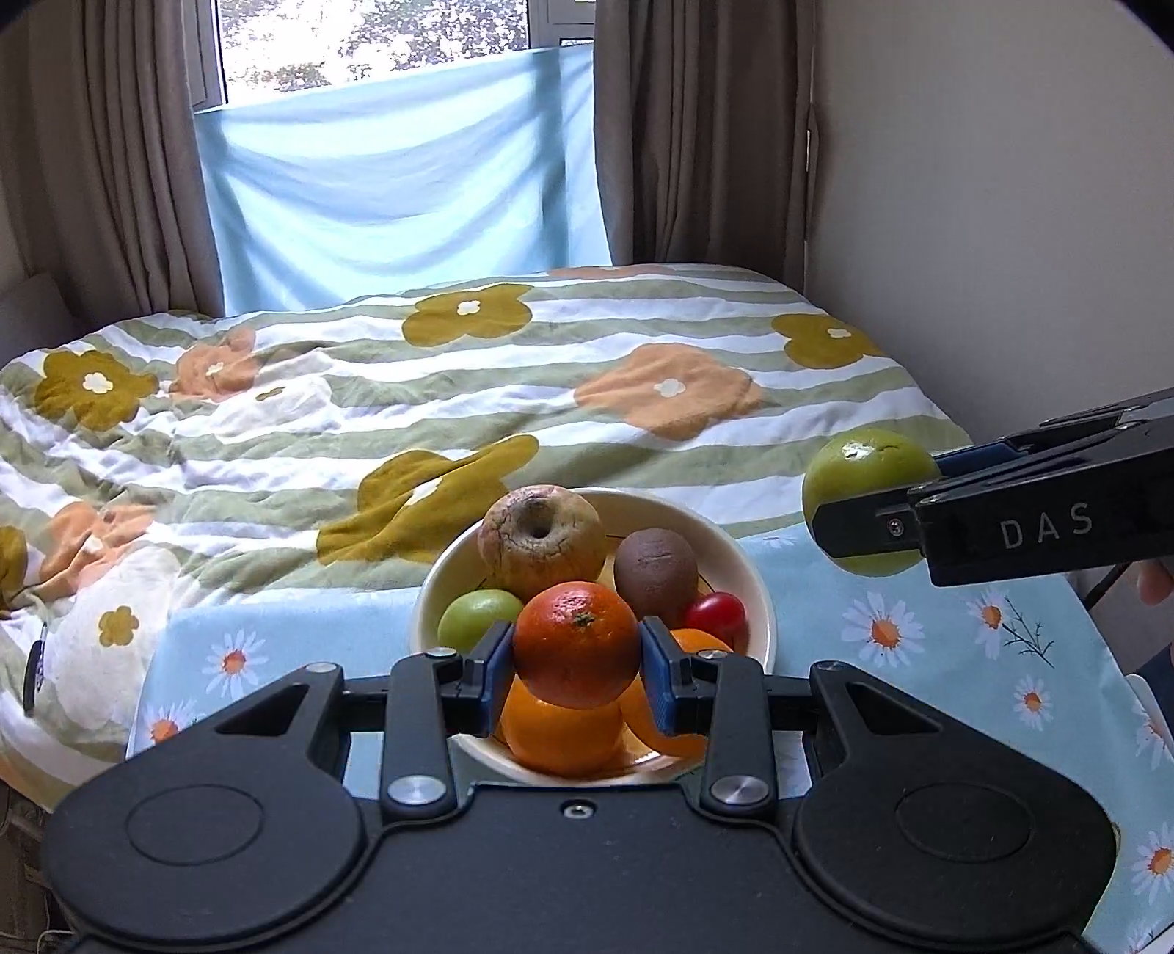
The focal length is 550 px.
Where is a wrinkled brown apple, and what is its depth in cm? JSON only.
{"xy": [540, 538], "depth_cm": 30.3}
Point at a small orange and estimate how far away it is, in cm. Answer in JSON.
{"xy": [577, 641], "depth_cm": 12.9}
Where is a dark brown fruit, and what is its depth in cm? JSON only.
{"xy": [654, 561], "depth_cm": 30.6}
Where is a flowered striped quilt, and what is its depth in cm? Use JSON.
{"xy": [181, 461], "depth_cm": 77.7}
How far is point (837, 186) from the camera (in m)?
1.067
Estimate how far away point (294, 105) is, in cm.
99.5
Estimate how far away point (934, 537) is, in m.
0.099
